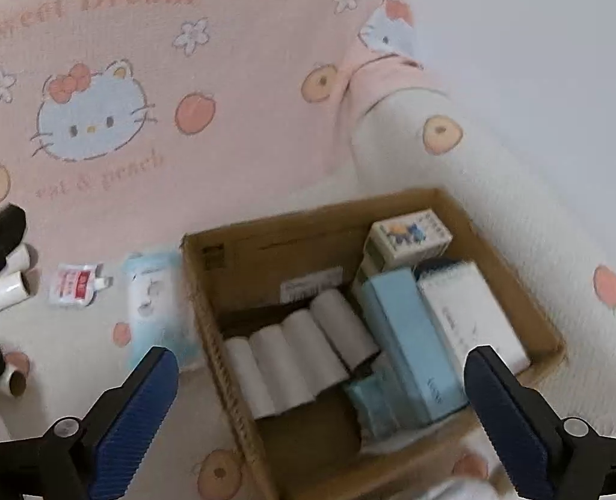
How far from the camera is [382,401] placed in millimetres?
380

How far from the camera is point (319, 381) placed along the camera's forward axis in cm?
40.3

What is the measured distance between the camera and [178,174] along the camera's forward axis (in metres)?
0.59

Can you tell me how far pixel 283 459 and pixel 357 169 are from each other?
18.51 inches

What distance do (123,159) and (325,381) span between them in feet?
1.47

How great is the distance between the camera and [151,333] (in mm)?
446

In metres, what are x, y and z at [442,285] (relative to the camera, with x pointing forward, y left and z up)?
(0.371, -0.141, -0.038)

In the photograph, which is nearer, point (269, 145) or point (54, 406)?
point (54, 406)

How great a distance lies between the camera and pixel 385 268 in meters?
0.40

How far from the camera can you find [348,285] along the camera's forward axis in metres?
0.47

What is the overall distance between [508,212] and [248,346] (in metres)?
0.34

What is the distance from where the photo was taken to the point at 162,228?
581 millimetres

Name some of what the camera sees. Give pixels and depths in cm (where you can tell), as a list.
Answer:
- cardboard box [437,205]: 43.7 cm
- pale-blue printed tissue pack [152,304]

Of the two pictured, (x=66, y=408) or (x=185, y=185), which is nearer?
(x=66, y=408)

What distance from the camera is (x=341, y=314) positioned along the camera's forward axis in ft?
1.40

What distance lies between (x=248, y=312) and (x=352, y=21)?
1.607ft

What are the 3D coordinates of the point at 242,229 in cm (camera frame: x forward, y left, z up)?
(36.4, 6.6, 2.0)
